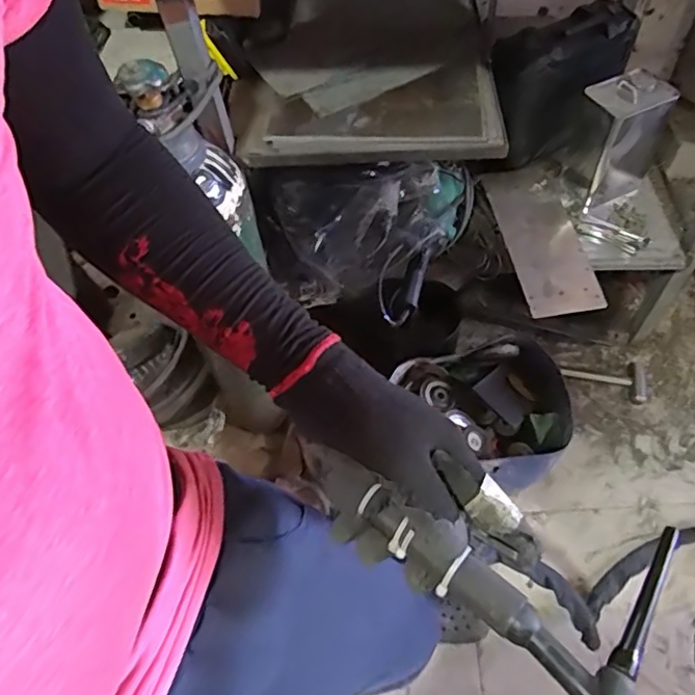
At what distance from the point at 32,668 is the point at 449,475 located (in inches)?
9.65

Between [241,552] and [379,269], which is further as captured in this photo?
[379,269]

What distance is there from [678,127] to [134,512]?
195.3cm

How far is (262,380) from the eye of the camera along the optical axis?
441 mm

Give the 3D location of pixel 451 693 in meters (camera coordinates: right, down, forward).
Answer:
(0.195, 0.625, 1.179)

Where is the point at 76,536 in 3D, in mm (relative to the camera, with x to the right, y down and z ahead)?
(-120, 82, 286)

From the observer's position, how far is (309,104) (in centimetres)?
96.9

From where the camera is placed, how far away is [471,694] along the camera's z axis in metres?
1.168

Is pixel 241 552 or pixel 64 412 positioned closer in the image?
pixel 64 412

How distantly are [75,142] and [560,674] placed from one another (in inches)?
17.36

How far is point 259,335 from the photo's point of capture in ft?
1.356

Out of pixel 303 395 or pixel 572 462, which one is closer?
pixel 303 395

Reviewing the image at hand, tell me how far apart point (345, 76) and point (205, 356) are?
1.902 ft

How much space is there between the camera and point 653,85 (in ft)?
3.539

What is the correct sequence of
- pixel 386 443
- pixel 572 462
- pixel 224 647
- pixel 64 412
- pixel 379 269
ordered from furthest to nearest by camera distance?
pixel 572 462
pixel 379 269
pixel 224 647
pixel 386 443
pixel 64 412

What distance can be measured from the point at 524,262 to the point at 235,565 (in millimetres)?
896

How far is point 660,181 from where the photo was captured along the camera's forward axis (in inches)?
49.23

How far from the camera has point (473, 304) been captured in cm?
160.0

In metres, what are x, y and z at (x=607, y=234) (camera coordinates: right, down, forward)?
(0.533, -0.234, 1.170)

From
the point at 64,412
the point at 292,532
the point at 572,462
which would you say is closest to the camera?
the point at 64,412

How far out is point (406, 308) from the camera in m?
1.085

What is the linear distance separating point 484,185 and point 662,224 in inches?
14.94

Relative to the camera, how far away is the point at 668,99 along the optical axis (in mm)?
1058
